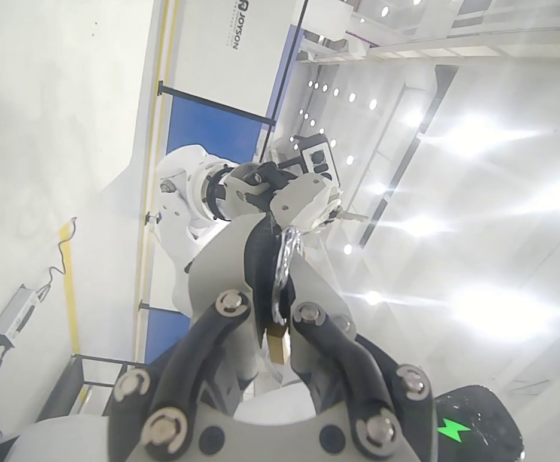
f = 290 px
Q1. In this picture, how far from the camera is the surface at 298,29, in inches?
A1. 104.5 inches

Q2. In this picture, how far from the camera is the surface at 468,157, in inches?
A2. 139.2 inches

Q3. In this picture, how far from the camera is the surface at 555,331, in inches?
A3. 88.1 inches

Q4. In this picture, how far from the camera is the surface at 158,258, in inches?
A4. 149.7 inches

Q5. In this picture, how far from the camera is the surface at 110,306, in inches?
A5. 109.4 inches

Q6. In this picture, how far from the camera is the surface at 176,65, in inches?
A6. 108.5 inches

